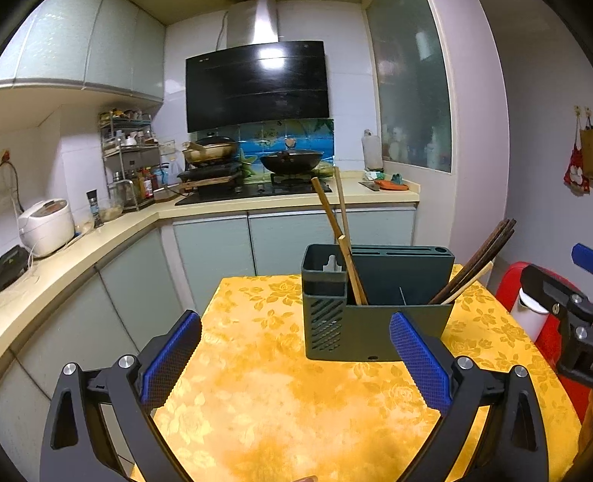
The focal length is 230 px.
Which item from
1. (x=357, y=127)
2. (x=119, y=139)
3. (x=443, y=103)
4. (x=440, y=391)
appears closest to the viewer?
(x=440, y=391)

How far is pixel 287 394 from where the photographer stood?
0.273m

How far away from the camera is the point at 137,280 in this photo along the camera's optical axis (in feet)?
2.556

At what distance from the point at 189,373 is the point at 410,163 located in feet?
3.863

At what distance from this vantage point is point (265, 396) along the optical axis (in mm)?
272

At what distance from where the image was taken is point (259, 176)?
1449 mm

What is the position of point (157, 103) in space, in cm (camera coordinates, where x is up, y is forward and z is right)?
(93.2, 117.2, -92.2)

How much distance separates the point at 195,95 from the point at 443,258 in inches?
57.61

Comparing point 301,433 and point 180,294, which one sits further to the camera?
point 180,294

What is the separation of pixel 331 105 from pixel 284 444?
5.116ft

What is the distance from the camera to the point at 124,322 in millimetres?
651

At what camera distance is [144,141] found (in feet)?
3.719

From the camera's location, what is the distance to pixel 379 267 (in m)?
0.298

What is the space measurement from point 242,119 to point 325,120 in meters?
0.512

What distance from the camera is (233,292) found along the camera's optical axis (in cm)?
52.0

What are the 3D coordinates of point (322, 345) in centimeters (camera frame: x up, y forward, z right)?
(-15.0, 31.6, 3.8)

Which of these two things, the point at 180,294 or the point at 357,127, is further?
the point at 357,127

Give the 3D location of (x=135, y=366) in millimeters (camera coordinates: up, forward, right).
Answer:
(-44, 59, -57)

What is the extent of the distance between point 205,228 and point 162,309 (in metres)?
0.444

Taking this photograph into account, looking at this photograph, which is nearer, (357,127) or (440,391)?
(440,391)

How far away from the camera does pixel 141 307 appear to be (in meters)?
0.777

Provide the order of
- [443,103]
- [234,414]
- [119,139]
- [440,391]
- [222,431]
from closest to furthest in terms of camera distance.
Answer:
[440,391], [222,431], [234,414], [443,103], [119,139]

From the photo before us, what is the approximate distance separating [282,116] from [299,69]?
31.5 centimetres
